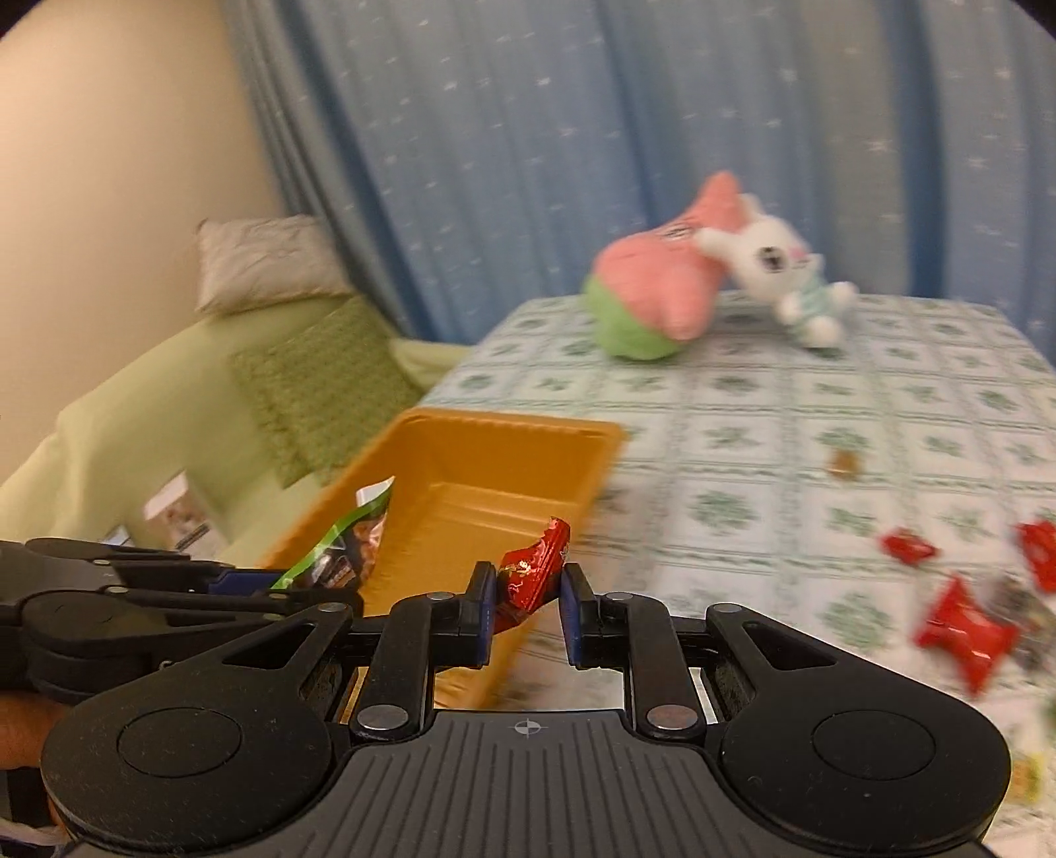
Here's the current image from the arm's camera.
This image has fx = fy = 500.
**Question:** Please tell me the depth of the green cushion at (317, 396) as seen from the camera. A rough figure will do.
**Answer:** 1143 mm

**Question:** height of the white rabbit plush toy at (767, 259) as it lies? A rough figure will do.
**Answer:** 134 mm

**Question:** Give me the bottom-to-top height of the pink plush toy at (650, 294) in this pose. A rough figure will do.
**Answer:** 174 mm

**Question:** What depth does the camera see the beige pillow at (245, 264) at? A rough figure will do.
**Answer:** 1110 mm

